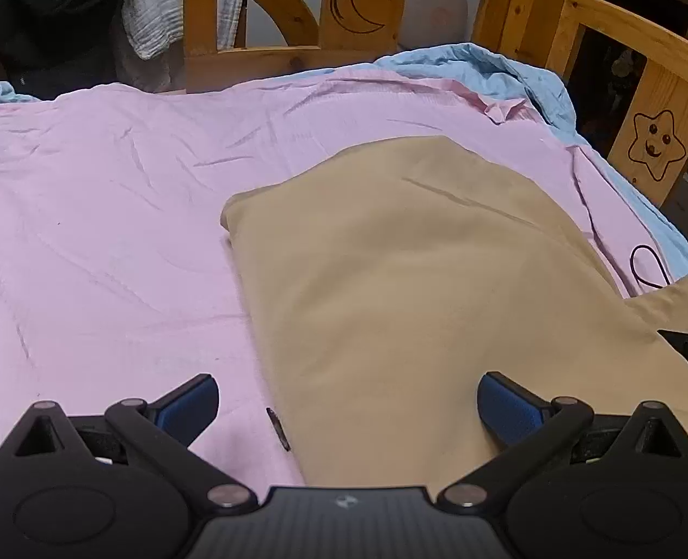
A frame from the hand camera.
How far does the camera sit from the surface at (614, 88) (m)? approximately 2.083 metres
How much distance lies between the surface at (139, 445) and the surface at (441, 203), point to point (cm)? approximately 16.8 centimetres
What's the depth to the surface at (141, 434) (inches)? approximately 3.0 inches
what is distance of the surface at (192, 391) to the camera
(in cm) approximately 11.6 centimetres
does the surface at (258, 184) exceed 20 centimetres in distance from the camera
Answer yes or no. yes
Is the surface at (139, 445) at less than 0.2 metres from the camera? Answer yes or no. yes
